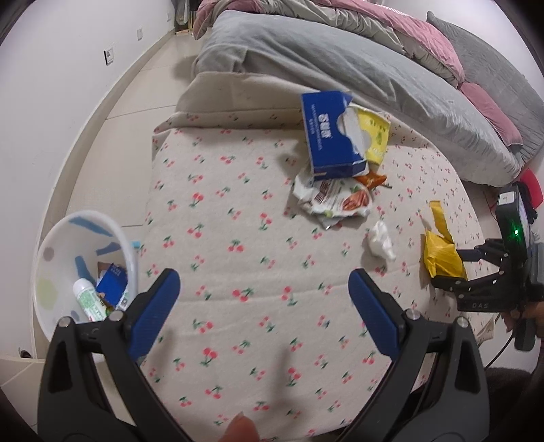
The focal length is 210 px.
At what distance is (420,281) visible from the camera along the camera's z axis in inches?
7.77

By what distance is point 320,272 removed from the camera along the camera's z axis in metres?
0.193

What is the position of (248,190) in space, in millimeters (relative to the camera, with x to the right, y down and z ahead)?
(-17, -25, 226)

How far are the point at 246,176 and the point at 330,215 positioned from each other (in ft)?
0.337

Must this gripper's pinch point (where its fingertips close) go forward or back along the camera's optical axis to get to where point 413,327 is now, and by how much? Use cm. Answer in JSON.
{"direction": "back", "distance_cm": 7.6}

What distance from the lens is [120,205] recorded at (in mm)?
531

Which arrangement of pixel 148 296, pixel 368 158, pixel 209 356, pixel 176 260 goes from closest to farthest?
pixel 148 296 → pixel 209 356 → pixel 176 260 → pixel 368 158

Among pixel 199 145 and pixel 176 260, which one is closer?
pixel 176 260

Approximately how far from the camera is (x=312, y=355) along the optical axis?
0.154 m

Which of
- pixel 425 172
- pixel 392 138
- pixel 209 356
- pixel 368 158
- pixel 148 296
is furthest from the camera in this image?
pixel 392 138

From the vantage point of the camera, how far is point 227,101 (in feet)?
0.751

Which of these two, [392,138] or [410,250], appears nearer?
[410,250]

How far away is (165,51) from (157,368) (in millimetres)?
1980

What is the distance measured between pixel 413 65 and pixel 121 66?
1455 mm

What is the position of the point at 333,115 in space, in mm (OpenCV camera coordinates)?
(78, -109, 205)

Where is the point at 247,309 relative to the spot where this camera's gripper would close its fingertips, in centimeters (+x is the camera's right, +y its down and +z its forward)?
(-1.4, 4.8, 3.8)

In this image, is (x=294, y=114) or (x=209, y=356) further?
(x=294, y=114)

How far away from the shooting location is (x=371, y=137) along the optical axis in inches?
9.01

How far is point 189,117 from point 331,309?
0.919 ft

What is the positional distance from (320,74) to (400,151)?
0.656 ft

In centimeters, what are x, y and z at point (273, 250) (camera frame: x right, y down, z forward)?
(0.9, 3.5, 19.8)

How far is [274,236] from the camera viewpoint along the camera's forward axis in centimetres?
20.5

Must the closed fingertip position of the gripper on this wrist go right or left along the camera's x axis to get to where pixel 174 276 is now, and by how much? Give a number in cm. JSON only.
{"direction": "left", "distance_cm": 4.7}

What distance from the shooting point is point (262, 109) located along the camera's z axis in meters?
0.244

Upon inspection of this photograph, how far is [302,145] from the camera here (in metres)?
0.269

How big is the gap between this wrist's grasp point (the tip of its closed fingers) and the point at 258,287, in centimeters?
5.8

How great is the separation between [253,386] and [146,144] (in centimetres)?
78.4
